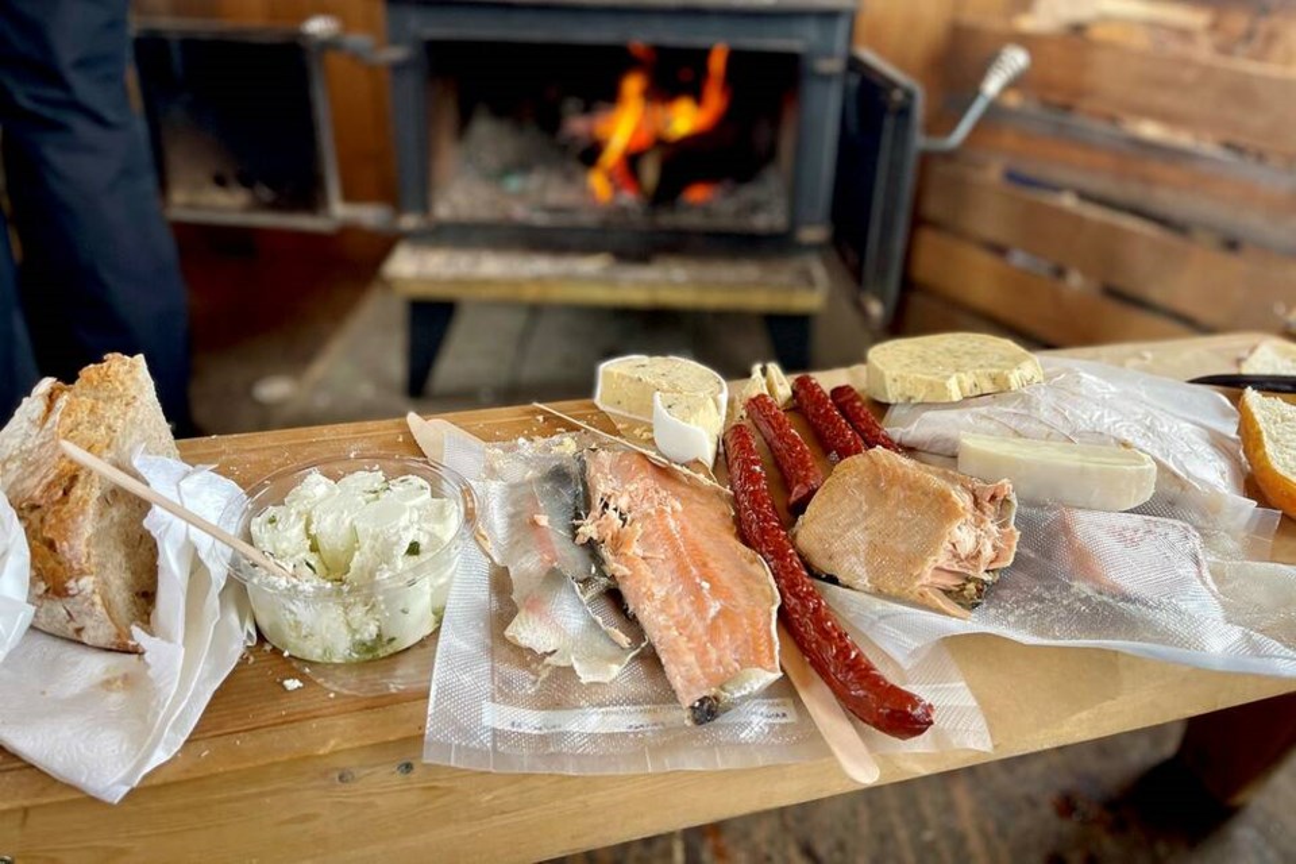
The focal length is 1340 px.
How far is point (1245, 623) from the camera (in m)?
0.642
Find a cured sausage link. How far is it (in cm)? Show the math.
Pixel: (814, 608)
Edge pixels: (725, 435), (898, 737)
Span in the image = √((898 − 725)² + (737 − 435)²) = 348 px
Real span ≈ 15.9 cm
Distance = focal length × real span ÷ span in the image = 1340 × 15.9 ÷ 348 = 61.2 cm
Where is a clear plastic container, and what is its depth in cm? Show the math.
Pixel: (354, 604)
Edge pixels: (254, 614), (475, 523)
Span in the image = √((475 − 254)² + (614 − 523)²) = 239 px
Real span ≈ 10.9 cm
Distance = focal length × real span ÷ span in the image = 1340 × 10.9 ÷ 239 = 61.1 cm
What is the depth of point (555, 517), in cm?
67.6
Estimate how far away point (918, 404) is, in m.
0.788
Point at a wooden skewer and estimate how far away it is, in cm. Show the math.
Pixel: (172, 506)
Edge pixels: (58, 444), (296, 577)
Span in the image = √((296 − 58)² + (577 − 444)²) = 273 px
Real span ≈ 11.9 cm
Distance = focal length × real span ÷ span in the image = 1340 × 11.9 ÷ 273 = 58.4 cm
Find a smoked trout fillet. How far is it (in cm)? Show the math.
Pixel: (686, 579)
Edge pixels: (608, 450), (751, 693)
Span in the image = √((751 − 608)² + (693 − 450)²) = 282 px
Real span ≈ 13.4 cm
Distance = focal length × real span ÷ span in the image = 1340 × 13.4 ÷ 282 = 63.7 cm
